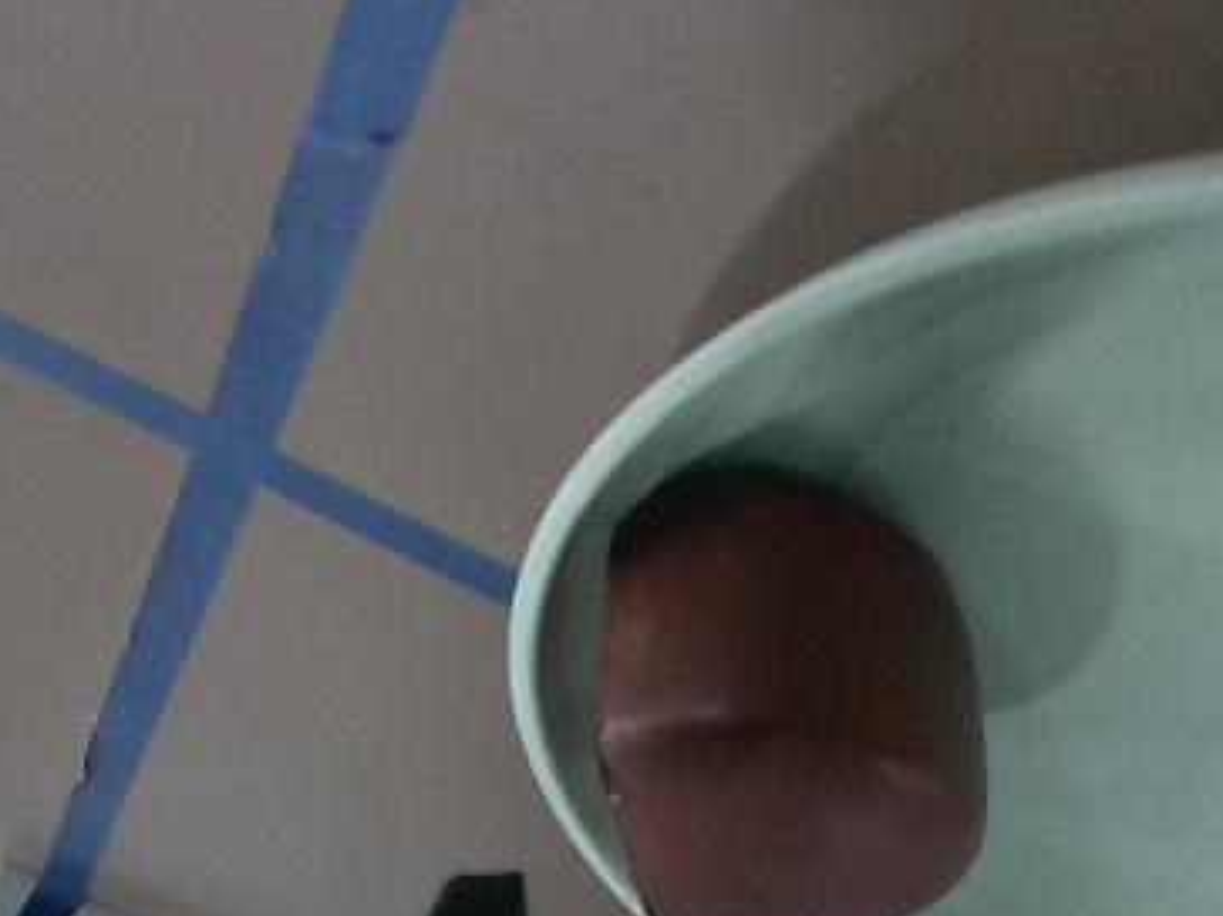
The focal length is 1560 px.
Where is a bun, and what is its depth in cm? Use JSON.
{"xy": [793, 715], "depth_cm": 15.4}
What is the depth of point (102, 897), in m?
0.336
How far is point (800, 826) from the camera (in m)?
0.163
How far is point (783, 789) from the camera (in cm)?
15.9
